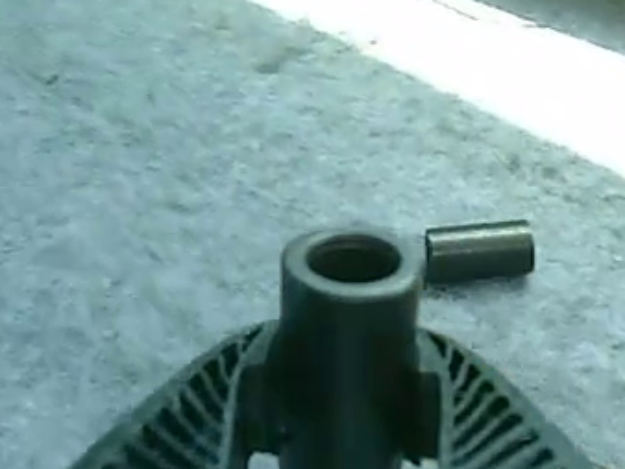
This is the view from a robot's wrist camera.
Prompt: Between the sleeve at pixel 352,362 and the surface at 132,405, how far is it?
Response: 156 mm

Prompt: Between the surface at 132,405 and the sleeve at pixel 352,362, which is at greater depth?
Response: The surface at 132,405

Prompt: Say the depth of the surface at 69,109.
Response: 352 mm

